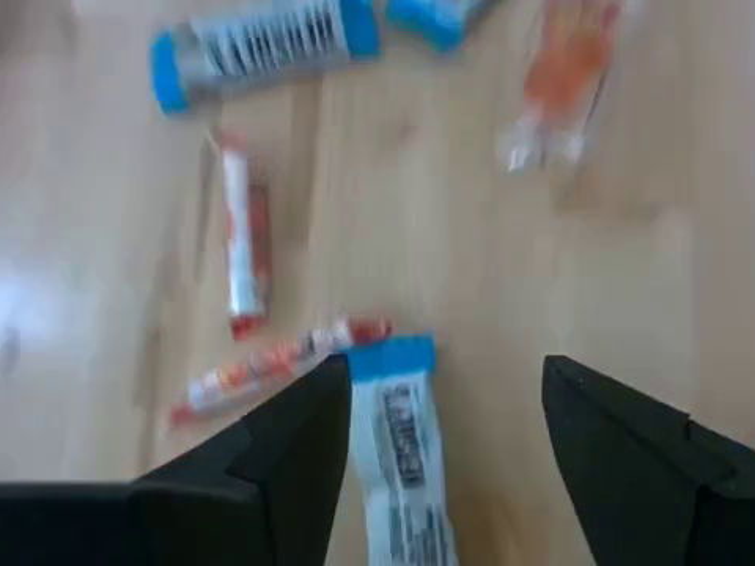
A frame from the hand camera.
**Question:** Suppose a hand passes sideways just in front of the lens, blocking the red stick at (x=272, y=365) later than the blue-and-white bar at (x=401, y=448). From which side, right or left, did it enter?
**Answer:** Right

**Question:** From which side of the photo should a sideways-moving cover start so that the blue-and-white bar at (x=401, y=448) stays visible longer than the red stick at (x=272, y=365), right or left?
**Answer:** Left

